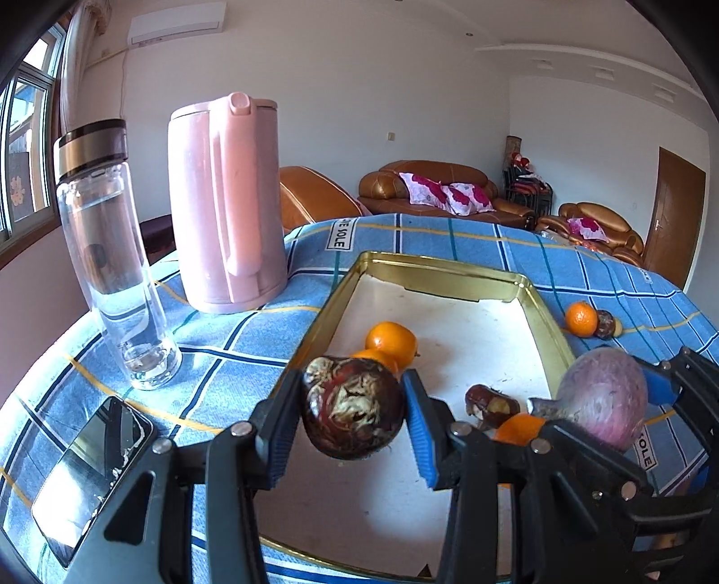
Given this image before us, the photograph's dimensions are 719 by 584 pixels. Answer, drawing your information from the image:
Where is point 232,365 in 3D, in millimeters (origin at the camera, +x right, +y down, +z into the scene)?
(-102, 50, 216)

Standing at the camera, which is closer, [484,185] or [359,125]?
[359,125]

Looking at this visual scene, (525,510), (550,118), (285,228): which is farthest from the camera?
(550,118)

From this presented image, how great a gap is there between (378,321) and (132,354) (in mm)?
228

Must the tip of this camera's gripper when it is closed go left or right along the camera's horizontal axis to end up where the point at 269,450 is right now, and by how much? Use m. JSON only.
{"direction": "left", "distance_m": 0.024}

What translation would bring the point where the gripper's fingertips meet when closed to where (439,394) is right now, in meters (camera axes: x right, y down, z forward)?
(0.065, 0.030, 0.059)

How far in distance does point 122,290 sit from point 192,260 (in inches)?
4.34

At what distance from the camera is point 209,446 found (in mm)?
66

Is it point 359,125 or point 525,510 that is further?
point 359,125

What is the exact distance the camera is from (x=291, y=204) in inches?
45.09

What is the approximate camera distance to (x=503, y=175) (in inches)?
135.03

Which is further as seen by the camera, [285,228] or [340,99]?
[340,99]

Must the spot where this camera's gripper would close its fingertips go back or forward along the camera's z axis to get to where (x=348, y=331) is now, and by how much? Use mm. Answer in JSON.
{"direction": "forward", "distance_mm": 117}

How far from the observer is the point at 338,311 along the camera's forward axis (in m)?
0.247

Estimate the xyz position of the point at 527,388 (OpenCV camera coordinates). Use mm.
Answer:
(146, 68, 188)

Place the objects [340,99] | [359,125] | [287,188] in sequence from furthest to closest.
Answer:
[359,125], [340,99], [287,188]

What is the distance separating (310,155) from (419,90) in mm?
1551

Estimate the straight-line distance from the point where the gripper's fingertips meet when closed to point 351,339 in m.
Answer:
0.109

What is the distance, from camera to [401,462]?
143 mm

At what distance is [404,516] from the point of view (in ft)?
0.371

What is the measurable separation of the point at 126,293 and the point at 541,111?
4.957 metres

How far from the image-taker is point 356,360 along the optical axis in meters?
0.110

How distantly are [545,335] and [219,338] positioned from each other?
30.7 cm

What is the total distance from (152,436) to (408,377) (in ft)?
0.584

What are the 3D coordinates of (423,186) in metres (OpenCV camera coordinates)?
(0.640, -1.085, 2.240)

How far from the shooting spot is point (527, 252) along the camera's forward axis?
0.344 m

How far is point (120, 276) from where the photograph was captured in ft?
0.486
